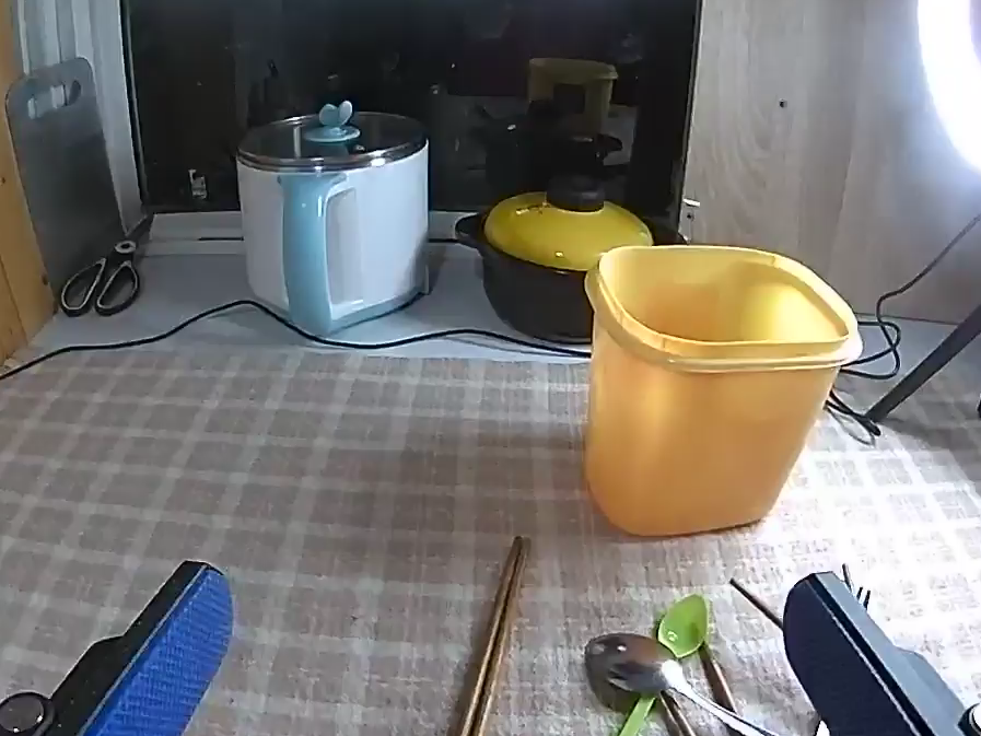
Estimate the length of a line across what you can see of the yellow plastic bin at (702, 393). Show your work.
Physical span: about 17.5 cm
Edges: (720, 530), (724, 246)
Apparent span = sqrt((724 - 720)^2 + (530 - 246)^2) = 284 px
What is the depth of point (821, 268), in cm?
63.9
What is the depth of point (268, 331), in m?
0.559
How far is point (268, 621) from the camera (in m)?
0.327
